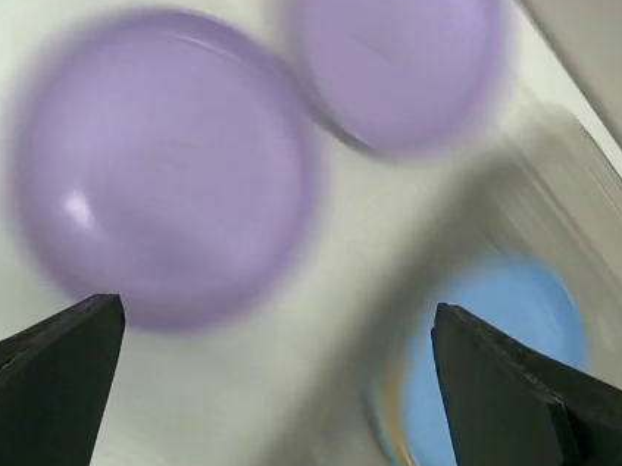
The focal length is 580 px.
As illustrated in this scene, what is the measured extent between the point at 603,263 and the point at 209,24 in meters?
0.44

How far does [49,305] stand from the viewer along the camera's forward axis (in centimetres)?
33.9

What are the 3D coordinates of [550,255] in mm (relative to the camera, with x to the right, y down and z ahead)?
(222, 21, 540)

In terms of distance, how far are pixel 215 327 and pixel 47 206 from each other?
0.13m

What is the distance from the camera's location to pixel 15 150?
0.33 metres

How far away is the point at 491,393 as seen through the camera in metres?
0.10

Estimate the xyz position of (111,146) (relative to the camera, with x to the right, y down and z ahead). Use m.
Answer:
(-0.122, -0.053, 0.349)

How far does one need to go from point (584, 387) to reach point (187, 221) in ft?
1.02

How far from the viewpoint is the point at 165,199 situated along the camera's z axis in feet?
1.20

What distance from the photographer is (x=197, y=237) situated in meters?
0.38

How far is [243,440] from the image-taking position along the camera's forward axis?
1.329 ft

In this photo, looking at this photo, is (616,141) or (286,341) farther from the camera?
(616,141)

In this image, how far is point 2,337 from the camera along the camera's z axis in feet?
1.08

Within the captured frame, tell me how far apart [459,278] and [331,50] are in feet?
0.70

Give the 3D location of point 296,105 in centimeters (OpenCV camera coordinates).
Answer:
(-1.0, -8.8, 39.9)

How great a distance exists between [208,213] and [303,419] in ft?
0.56

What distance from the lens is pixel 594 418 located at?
0.241 ft

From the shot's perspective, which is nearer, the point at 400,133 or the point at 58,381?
the point at 58,381

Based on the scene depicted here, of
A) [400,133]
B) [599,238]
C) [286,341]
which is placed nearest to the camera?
[286,341]

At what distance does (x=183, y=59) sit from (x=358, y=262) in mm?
192

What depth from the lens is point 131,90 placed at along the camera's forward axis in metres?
0.35

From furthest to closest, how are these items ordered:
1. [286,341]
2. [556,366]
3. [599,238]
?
[599,238] → [286,341] → [556,366]

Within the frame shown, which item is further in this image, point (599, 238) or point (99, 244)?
point (599, 238)
